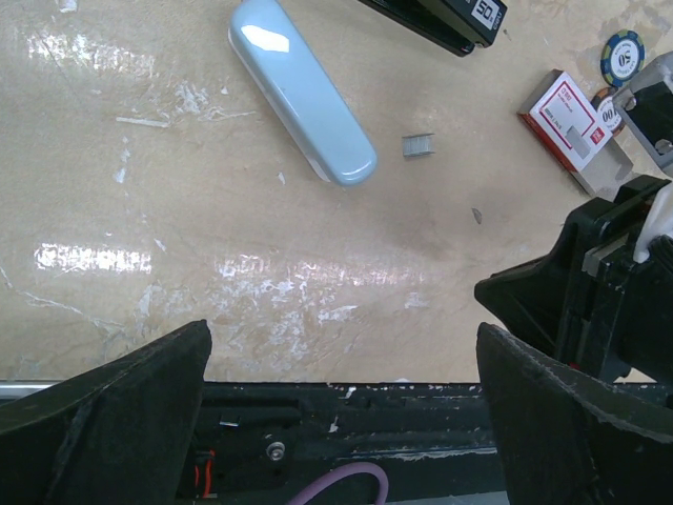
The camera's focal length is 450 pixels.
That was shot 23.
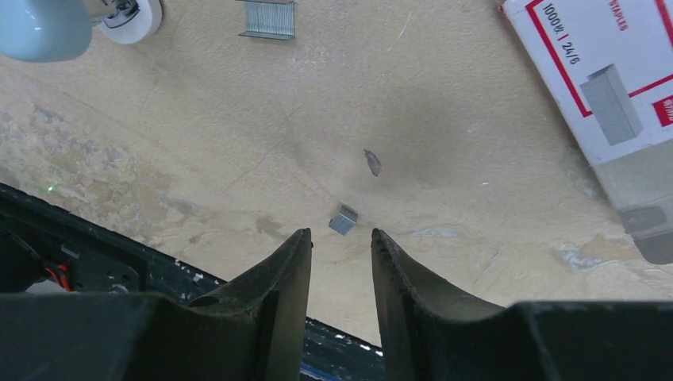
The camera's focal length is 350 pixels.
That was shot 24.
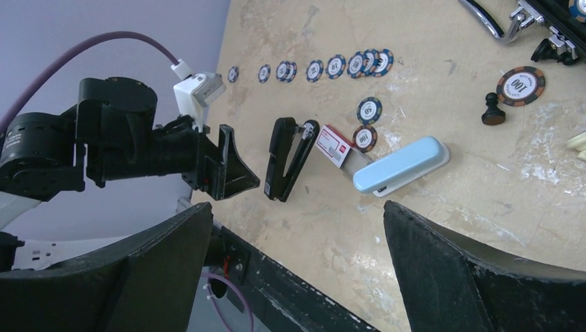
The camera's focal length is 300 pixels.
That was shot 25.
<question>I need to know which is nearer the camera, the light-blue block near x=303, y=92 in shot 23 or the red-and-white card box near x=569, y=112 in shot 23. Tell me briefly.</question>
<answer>The light-blue block is closest.</answer>
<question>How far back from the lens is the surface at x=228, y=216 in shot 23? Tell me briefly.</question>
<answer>0.282 metres, roughly.</answer>
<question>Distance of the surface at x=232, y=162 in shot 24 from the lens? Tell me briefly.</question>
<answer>Somewhere near 0.180 metres.</answer>
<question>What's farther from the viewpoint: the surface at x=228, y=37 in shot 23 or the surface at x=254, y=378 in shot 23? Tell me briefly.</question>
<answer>My answer is the surface at x=254, y=378 in shot 23.</answer>
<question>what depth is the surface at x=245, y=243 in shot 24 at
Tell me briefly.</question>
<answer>0.216 metres.</answer>
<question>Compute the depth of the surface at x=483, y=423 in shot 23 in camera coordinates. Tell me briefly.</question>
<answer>The camera is 0.390 metres from the surface at x=483, y=423 in shot 23.</answer>
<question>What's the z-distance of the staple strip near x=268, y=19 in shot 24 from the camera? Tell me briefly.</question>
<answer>The camera is 0.132 metres from the staple strip near x=268, y=19 in shot 24.</answer>
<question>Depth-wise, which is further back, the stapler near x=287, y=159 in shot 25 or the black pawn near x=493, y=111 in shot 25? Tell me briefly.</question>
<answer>The stapler, by depth.</answer>
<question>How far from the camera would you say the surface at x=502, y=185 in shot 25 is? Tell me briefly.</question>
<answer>Looks like 0.299 metres.</answer>
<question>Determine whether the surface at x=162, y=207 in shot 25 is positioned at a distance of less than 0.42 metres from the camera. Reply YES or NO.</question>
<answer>NO</answer>
